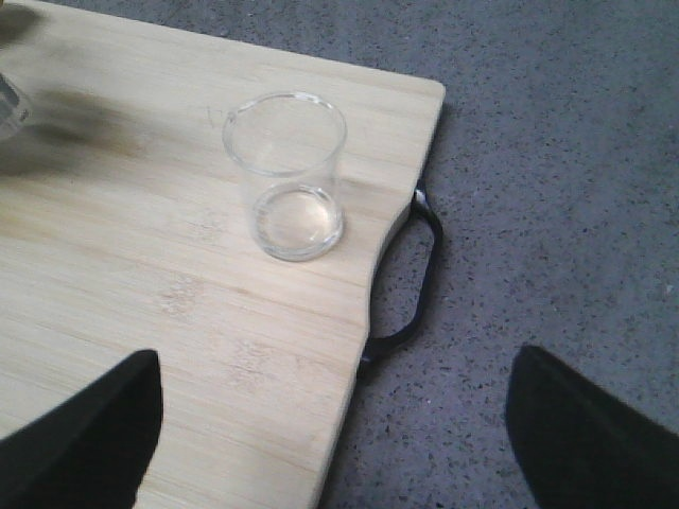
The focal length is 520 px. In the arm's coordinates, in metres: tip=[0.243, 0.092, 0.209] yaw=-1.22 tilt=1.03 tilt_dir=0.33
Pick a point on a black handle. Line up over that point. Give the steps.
Black handle: pixel (378, 349)
Spot straight below the gripper: (341, 496)
Error right in the image ~ 0.017 m
Error up in the image ~ 0.053 m
Image right, in the arm's axes = (cos(yaw), sin(yaw)) = (cos(-1.22), sin(-1.22)) = (0.344, -0.939)
Image up, in the arm's axes = (-sin(yaw), cos(yaw)) = (0.939, 0.344)
Move = error right * image right + error up * image up = 0.017 * (0.344, -0.939) + 0.053 * (0.939, 0.344) = (0.056, 0.002) m
New position = tip + move = (0.243, 0.092) + (0.056, 0.002) = (0.299, 0.094) m
Distance to move = sqrt(0.056**2 + 0.002**2) = 0.056 m
Lined up before the move (within 0.02 m)? 0.056 >= 0.02, so no
